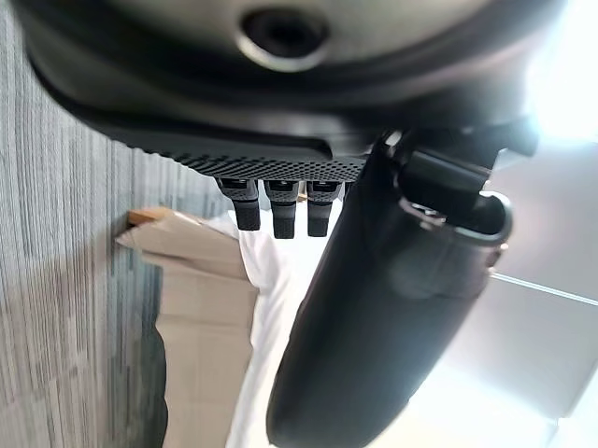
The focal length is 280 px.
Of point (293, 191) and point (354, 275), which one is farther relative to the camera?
point (293, 191)

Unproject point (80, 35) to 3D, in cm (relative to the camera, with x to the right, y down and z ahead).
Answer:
(-3.6, -3.1, 4.4)

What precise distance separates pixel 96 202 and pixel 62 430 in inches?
30.46

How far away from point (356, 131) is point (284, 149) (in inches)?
0.69

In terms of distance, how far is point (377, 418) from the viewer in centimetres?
8.1

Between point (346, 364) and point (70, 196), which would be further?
point (70, 196)

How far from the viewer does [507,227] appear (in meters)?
0.062

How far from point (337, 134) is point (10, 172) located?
88.5 cm

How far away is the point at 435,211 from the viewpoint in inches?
2.54

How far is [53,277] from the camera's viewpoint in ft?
2.539

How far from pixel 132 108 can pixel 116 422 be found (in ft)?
5.110

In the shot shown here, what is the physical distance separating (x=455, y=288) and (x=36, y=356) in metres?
1.128

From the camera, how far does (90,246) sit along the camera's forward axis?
2.784ft

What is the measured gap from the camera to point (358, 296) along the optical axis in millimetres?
69

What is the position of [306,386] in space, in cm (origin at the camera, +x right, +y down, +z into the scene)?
(-0.2, 4.4, 8.1)

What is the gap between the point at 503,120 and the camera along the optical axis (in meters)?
0.058

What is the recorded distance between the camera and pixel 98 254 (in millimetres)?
883

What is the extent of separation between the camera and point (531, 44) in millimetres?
46

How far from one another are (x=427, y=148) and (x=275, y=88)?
3.4 centimetres

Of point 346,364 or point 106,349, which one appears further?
point 106,349

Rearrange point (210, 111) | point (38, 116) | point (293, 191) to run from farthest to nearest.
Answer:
point (38, 116)
point (293, 191)
point (210, 111)

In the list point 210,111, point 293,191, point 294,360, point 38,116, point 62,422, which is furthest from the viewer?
point 62,422

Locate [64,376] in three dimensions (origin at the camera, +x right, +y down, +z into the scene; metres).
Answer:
(-0.779, 0.445, 0.882)
